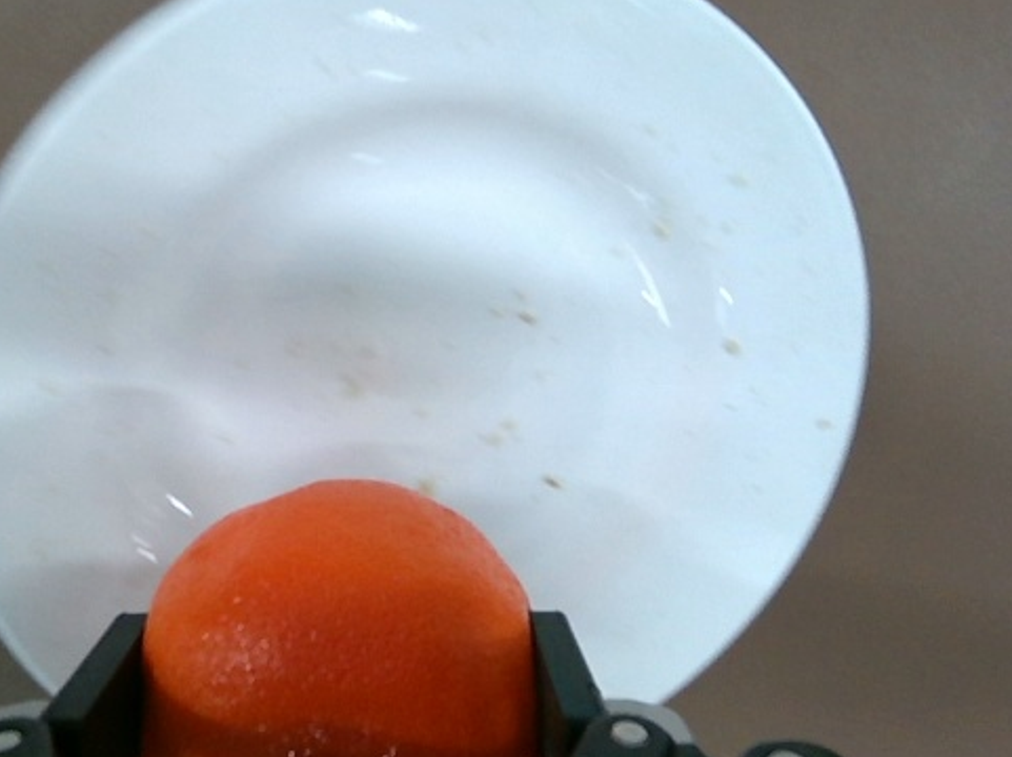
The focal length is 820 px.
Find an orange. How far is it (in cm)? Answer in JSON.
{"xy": [339, 659], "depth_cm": 12.7}
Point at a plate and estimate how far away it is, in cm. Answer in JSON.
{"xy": [449, 211], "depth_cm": 19.9}
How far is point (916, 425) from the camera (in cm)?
26.3
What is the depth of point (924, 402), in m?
0.26
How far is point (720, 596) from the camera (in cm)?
23.1
